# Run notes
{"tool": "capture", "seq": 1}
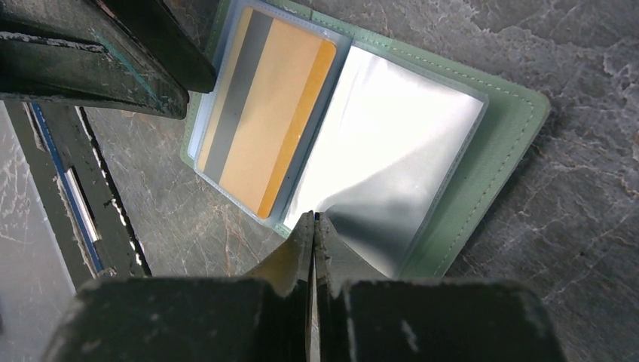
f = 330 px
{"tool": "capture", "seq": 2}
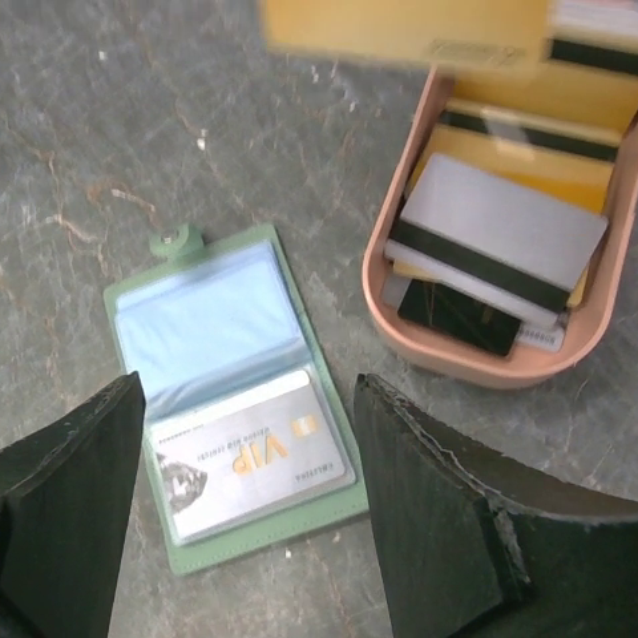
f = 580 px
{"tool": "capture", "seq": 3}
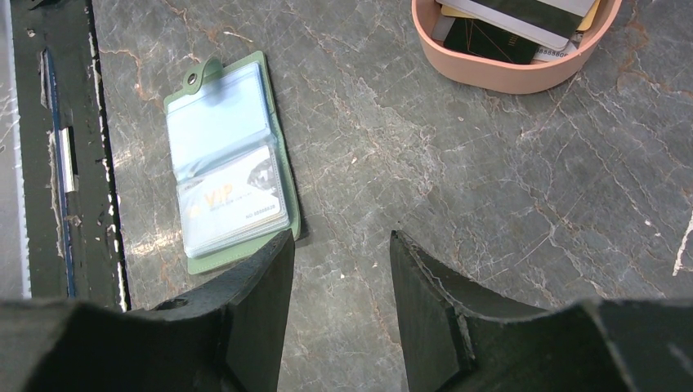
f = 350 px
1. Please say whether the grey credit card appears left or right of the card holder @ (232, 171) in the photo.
right
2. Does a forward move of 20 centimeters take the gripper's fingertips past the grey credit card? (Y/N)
Y
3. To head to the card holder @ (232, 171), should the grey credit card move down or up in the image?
down
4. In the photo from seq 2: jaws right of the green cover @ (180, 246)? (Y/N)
Y
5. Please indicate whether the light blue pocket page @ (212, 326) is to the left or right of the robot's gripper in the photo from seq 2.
left
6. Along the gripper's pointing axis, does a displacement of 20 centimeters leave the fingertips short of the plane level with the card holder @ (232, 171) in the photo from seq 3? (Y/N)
N
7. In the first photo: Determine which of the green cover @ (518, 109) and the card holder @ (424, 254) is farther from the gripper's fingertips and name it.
the green cover
